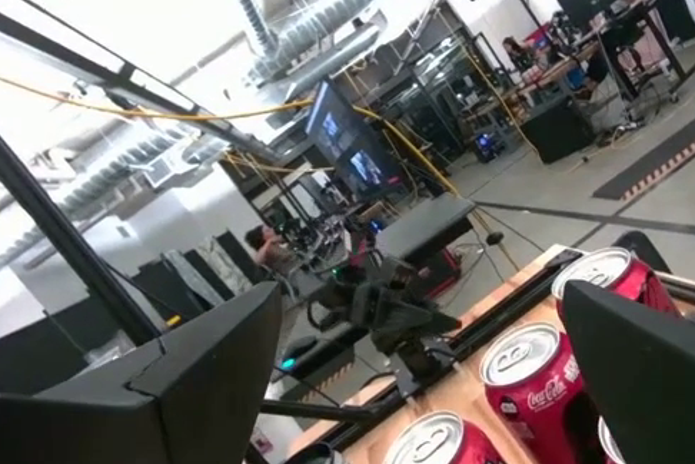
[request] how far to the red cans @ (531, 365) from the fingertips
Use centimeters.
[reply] About 17.9 cm.
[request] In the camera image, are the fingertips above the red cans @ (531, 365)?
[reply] Yes.
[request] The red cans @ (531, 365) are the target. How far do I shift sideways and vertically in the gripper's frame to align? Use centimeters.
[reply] Right by 7.2 cm and down by 11.3 cm.
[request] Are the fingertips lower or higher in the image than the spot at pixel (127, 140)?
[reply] Lower.
